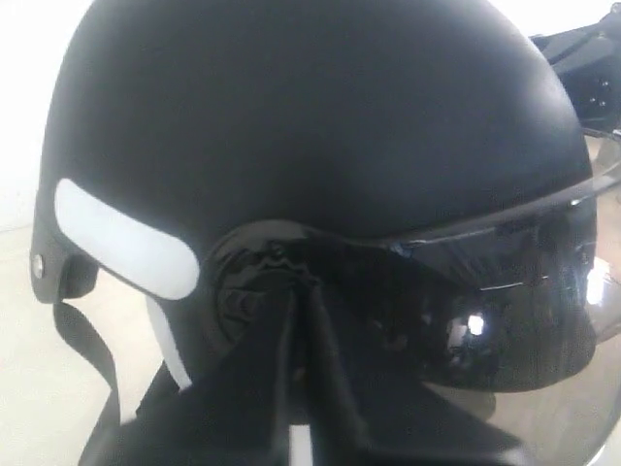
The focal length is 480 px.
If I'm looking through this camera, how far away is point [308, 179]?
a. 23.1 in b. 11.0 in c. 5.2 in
c.
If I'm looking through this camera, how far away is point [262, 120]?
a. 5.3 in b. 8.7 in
a.
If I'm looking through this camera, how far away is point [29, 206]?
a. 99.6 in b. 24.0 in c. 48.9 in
b.
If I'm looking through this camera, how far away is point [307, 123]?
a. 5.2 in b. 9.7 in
a.
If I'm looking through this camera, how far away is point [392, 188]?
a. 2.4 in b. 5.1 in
b.
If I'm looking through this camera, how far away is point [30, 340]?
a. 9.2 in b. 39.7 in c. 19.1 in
c.
